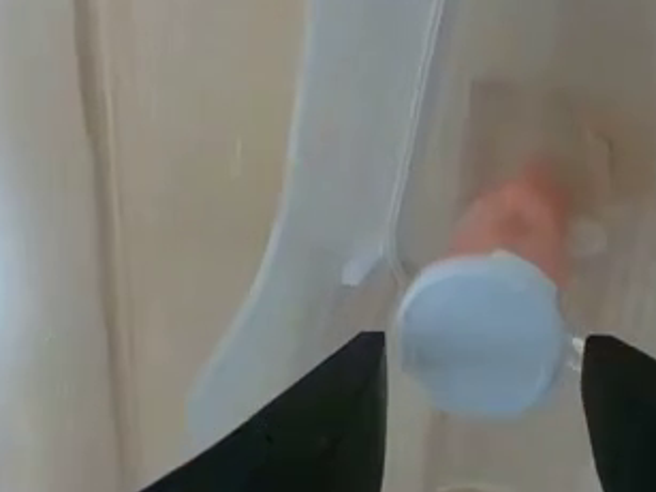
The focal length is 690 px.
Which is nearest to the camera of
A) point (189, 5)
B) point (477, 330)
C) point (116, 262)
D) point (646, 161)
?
point (477, 330)

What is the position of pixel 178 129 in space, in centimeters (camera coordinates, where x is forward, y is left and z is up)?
(20.8, 4.2, 3.4)

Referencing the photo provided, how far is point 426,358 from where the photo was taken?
0.133 metres

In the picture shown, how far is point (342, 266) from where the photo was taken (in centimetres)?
20.5

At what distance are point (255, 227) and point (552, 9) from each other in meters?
0.104

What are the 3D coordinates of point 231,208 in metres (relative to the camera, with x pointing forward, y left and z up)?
(0.211, 0.028, 0.011)

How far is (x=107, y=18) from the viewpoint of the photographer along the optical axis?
204mm

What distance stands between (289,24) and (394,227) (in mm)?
62

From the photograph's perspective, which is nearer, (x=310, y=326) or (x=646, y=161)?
(x=646, y=161)

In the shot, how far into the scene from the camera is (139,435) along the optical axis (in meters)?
0.251

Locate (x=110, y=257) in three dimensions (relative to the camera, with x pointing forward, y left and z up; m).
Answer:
(0.231, 0.068, -0.004)

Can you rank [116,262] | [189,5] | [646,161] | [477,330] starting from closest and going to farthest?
[477,330], [646,161], [189,5], [116,262]

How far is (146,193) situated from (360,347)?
136 millimetres

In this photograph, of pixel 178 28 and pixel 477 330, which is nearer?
pixel 477 330

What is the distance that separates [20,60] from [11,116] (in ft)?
0.058

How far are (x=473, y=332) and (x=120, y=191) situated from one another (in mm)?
133

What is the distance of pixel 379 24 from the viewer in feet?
0.589

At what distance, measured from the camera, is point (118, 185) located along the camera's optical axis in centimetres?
22.1

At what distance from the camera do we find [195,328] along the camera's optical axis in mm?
229

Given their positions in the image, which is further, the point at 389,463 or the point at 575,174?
the point at 389,463

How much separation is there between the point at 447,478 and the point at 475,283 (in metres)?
0.112

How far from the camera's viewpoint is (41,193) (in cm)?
23.1

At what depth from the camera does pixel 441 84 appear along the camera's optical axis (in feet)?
0.583
